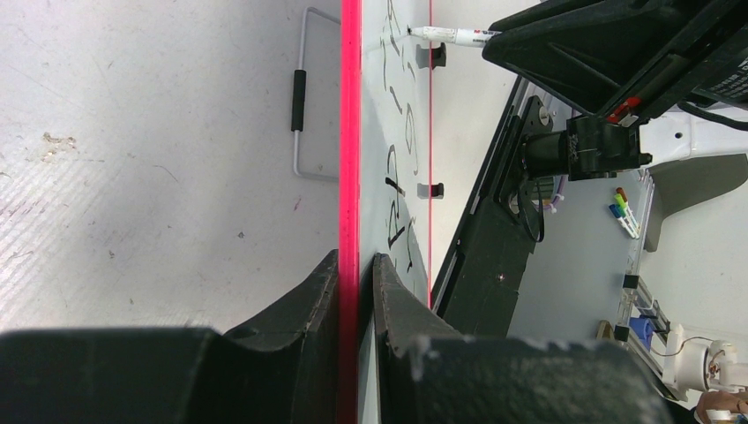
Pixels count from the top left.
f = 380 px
Would the gripper have to move left to line up with the white marker located at (463, 37)? Write 1 for yes and 0 for no. Answer: 0
jaws right of the black grip located at (300, 74)? Write 1 for yes and 0 for no. Answer: 1
